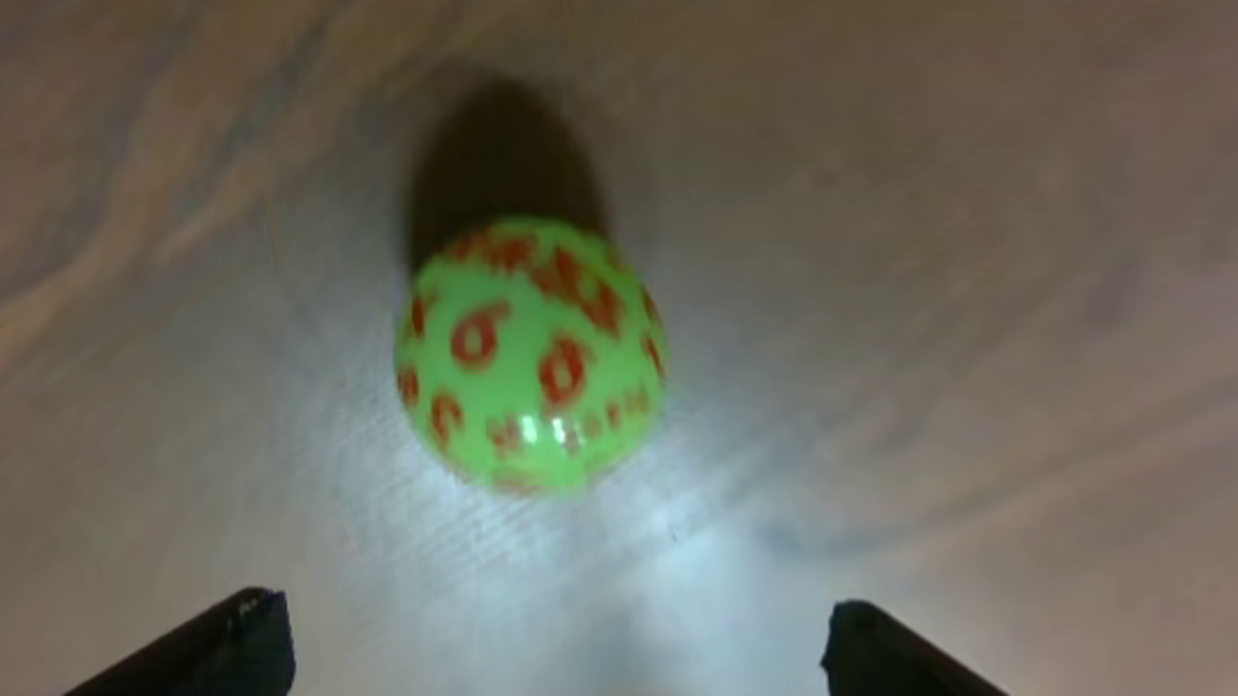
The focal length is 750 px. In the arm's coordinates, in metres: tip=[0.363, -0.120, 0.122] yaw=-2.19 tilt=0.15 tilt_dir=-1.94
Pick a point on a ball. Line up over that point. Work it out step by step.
Ball: at (531, 348)
Where the gripper would land: (507, 425)
Error right in the picture ≈ 0.006 m
Error up in the picture ≈ 0.015 m
Picture right, in the arm's axes = (cos(yaw), sin(yaw)) = (cos(-2.19), sin(-2.19)) = (-0.580, -0.814)
Picture up, in the arm's axes = (-sin(yaw), cos(yaw)) = (0.814, -0.580)
Move = error right × picture right + error up × picture up = 0.006 × (-0.580, -0.814) + 0.015 × (0.814, -0.580) = (0.009, -0.014) m
Target = tip + move = (0.363, -0.120) + (0.009, -0.014) = (0.372, -0.134) m
Distance to move = √(0.009² + (-0.014)²) = 0.017 m
Lined up to begin with (within 0.02 m)? 0.017 < 0.02, so yes
